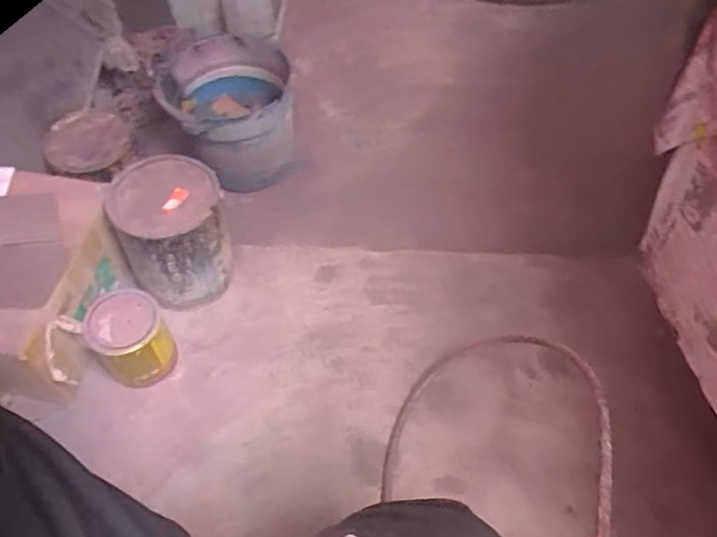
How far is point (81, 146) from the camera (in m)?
0.984
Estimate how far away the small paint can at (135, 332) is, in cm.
83.5
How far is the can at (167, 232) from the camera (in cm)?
90.1
